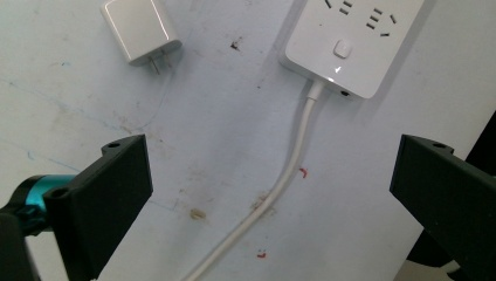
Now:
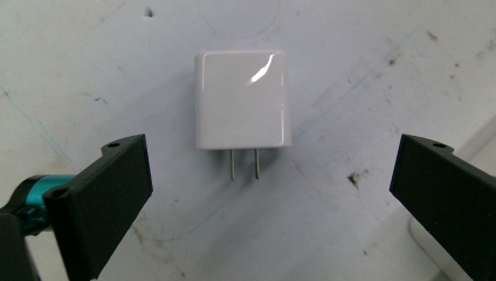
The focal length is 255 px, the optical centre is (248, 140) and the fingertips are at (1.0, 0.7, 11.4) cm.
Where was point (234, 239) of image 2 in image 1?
[180, 110]
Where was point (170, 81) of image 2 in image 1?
[98, 33]
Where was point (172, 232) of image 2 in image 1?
[144, 121]
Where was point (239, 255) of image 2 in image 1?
[187, 118]
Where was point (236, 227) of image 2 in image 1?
[178, 103]
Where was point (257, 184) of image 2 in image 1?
[179, 73]
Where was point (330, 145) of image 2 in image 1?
[212, 31]
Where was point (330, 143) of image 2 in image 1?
[211, 29]
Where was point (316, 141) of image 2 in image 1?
[202, 32]
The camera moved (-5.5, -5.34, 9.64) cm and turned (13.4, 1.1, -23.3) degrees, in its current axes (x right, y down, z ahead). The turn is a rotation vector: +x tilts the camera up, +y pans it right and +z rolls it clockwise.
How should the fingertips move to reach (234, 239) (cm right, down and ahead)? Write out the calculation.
Same point in image 1: (180, 110)
Lens distortion: small
With the camera's turn undone = (180, 110) rotated by (-13.4, -1.1, 23.3) degrees = (181, 143)
Disparity in y = 143 − 239 = -96 px
Pixels from centre = 143 − 140 = 3 px
Depth = (focal length × move down − pixels from centre × move ahead) ÷ disparity = (255 × (-5.34) − 3 × 9.64) ÷ (-96) = (-1361.7 − 28.92) ÷ (-96) = -1390.62 ÷ (-96) = 14.5 cm
Right of the camera = (x − centre x) × depth ÷ focal length = (234 − 248) × 14.5 ÷ 255 = -0.8 cm
Down from the camera = (y − centre y) × depth ÷ focal length = (239 − 140) × 14.5 ÷ 255 = 5.6 cm
From the fingertips = (right, down, depth) − fingertips = (-0.8, 5.6, 14.5) − (1.0, 0.7, 11.4) = (-1.8, 4.9, 3.1) cm
Would closing now pinch that exact spot? no
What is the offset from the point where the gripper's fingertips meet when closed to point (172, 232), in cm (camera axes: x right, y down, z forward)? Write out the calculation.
Same point in image 1: (144, 121)
Lens distortion: small
With the camera's turn undone = (144, 121) rotated by (-13.4, -1.1, 23.3) degrees = (143, 139)
Disparity in y = 139 − 232 = -93 px
Pixels from centre = 139 − 140 = -1 px
Depth = (focal length × move down − pixels from centre × move ahead) ÷ disparity = (255 × (-5.34) − (-1) × 9.64) ÷ (-93) = (-1361.7 − (-9.64)) ÷ (-93) = -1352.06 ÷ (-93) = 14.5 cm
Right of the camera = (x − centre x) × depth ÷ focal length = (172 − 248) × 14.5 ÷ 255 = -4.3 cm
Down from the camera = (y − centre y) × depth ÷ focal length = (232 − 140) × 14.5 ÷ 255 = 5.2 cm
From the fingertips = (right, down, depth) − fingertips = (-4.3, 5.2, 14.5) − (1.0, 0.7, 11.4) = (-5.3, 4.5, 3.1) cm
Would closing now pinch that exact spot? no
